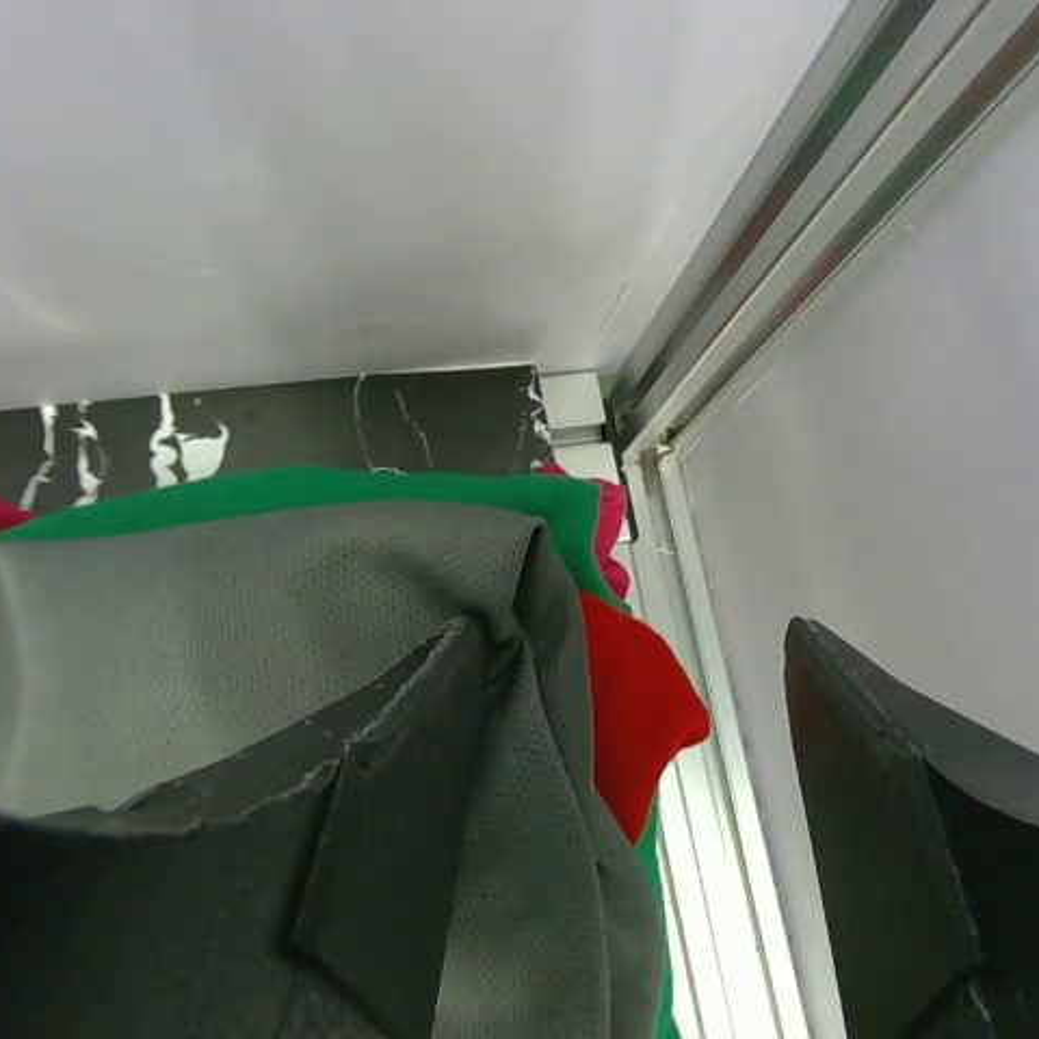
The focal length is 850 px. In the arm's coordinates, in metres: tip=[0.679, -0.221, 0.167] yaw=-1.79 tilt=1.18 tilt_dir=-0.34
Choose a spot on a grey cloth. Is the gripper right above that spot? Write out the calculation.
Grey cloth: pixel (111, 661)
Spot straight below the gripper: (585, 667)
Gap right in the picture ≈ -0.093 m
Gap up in the picture ≈ -0.001 m
Picture right, in the arm's axes = (cos(yaw), sin(yaw)) = (cos(-1.79), sin(-1.79)) = (-0.217, -0.976)
Picture up, in the arm's axes = (-sin(yaw), cos(yaw)) = (0.976, -0.217)
Move = gap right · picture right + gap up · picture up = -0.093 · (-0.217, -0.976) + (-0.001) · (0.976, -0.217) = (0.019, 0.091) m
Goal = tip + move = (0.679, -0.221) + (0.019, 0.091) = (0.698, -0.130) m
Length of the move = √(0.019² + 0.091²) = 0.093 m
Lined up (within 0.02 m)? 0.093 ≥ 0.02, so no
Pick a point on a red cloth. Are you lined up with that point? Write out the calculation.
Red cloth: pixel (650, 715)
Spot straight below the gripper: (585, 667)
Gap right in the picture ≈ 0.015 m
Gap up in the picture ≈ -0.010 m
Picture right, in the arm's axes = (cos(yaw), sin(yaw)) = (cos(-1.79), sin(-1.79)) = (-0.217, -0.976)
Picture up, in the arm's axes = (-sin(yaw), cos(yaw)) = (0.976, -0.217)
Move = gap right · picture right + gap up · picture up = 0.015 · (-0.217, -0.976) + (-0.010) · (0.976, -0.217) = (-0.013, -0.012) m
Goal = tip + move = (0.679, -0.221) + (-0.013, -0.012) = (0.666, -0.233) m
Length of the move = √((-0.013)² + (-0.012)²) = 0.018 m
Lined up (within 0.02 m)? 0.018 < 0.02, so yes
